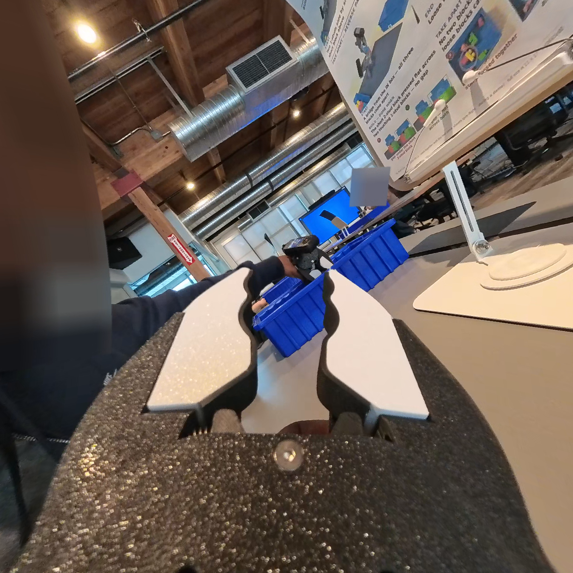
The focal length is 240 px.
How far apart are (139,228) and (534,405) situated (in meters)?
5.06

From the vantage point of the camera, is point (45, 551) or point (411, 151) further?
point (411, 151)

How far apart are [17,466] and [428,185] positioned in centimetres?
265.1

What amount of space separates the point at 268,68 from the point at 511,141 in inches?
129.99

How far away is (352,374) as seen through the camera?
0.07 metres

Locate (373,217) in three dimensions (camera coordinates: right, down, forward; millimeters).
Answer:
(1205, -957, 3329)

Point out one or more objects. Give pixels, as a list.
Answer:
- wall screen (328, 223)

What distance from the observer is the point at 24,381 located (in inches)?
11.77

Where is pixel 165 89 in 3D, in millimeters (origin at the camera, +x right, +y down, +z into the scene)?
(-1416, -2299, 2812)

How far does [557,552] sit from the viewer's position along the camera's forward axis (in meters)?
0.10

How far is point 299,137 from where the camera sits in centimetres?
486.1

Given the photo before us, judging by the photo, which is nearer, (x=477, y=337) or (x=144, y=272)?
(x=477, y=337)

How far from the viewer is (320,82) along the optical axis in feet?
13.51

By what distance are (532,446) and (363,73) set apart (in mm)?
434

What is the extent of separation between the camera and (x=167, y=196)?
14.645 ft

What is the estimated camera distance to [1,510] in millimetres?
221

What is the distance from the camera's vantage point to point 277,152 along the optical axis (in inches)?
189.45

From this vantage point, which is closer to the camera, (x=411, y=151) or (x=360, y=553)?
(x=360, y=553)
